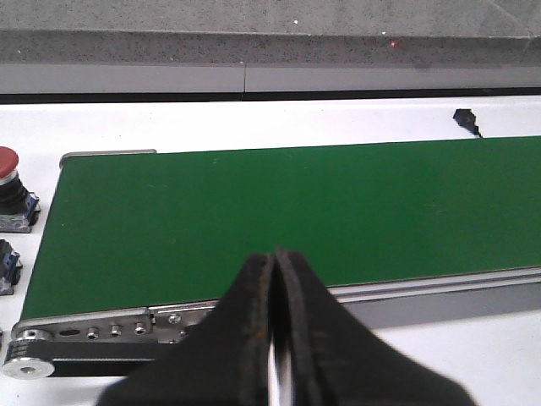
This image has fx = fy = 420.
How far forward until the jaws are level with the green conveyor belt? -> roughly 187 millimeters
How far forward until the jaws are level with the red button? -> roughly 239 millimeters
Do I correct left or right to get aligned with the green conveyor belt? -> left
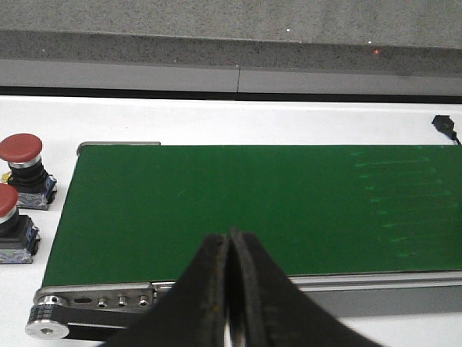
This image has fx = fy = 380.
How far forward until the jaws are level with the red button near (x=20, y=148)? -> roughly 249 millimeters
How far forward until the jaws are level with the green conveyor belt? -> roughly 211 millimeters
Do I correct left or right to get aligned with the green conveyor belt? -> right
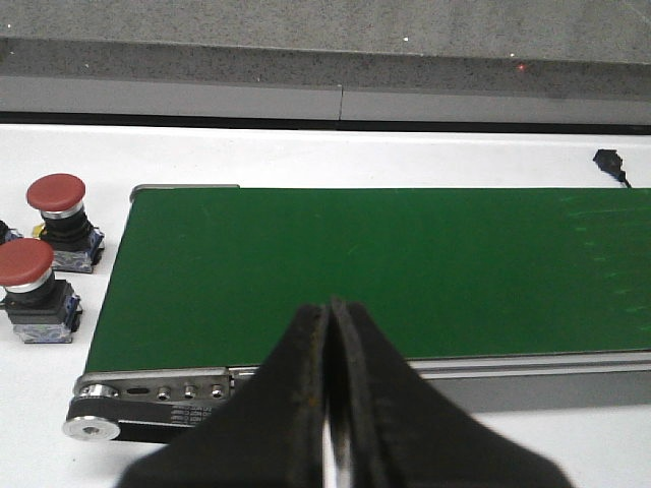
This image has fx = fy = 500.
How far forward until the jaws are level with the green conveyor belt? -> roughly 210 millimeters
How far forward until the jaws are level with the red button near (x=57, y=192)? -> roughly 249 millimeters
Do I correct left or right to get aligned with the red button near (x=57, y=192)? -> left
